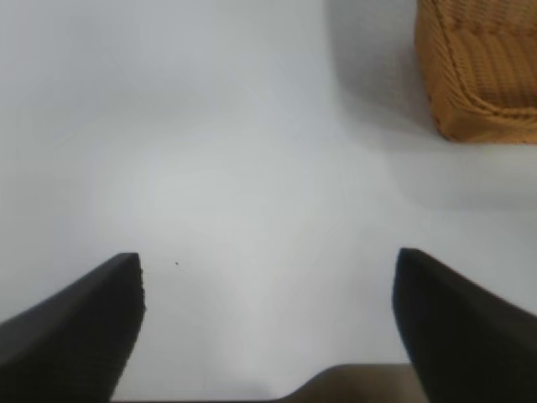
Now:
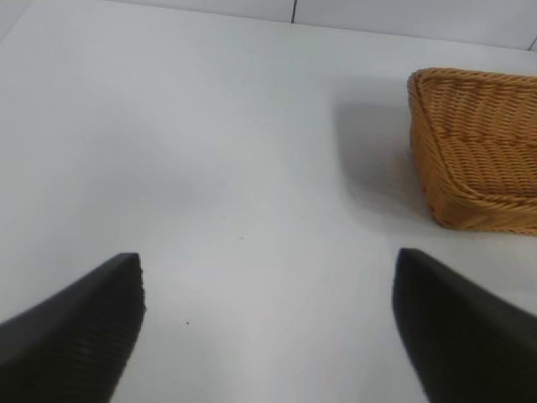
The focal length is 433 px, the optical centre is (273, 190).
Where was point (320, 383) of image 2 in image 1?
[316, 317]
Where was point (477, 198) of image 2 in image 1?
[491, 114]
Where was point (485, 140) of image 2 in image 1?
[499, 31]
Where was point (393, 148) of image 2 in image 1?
[395, 46]
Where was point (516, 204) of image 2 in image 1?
[534, 118]
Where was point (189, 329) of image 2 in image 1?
[177, 271]
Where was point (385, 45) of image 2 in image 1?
out of view
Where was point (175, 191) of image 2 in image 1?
[147, 115]
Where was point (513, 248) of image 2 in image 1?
[522, 160]
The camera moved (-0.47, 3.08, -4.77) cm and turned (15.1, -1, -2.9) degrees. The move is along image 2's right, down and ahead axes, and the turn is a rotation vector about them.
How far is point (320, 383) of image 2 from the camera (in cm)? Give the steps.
Match in image 1: (316, 317)
Lens distortion: small
Without the rotation = (316, 317) rotated by (-15.1, 1, 2.9) degrees = (319, 458)
Parallax in y = 458 − 383 = 75 px
Pixels from centre = 458 − 190 = 268 px
Depth = (focal length × move down − pixels from centre × move ahead) / parallax = (433 × 3.08 − 268 × (-4.77)) / 75 = (1333.64 − (-1278.36)) / 75 = 2612 / 75 = 34.8 cm
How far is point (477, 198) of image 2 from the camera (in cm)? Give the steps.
Match in image 1: (491, 114)
Lens distortion: small
Without the rotation = (491, 114) rotated by (-15.1, 1, 2.9) degrees = (500, 240)
Parallax in y = 240 − 198 = 42 px
Pixels from centre = 240 − 190 = 50 px
Depth = (focal length × move down − pixels from centre × move ahead) / parallax = (433 × 3.08 − 50 × (-4.77)) / 42 = (1333.64 − (-238.5)) / 42 = 1572.14 / 42 = 37.4 cm
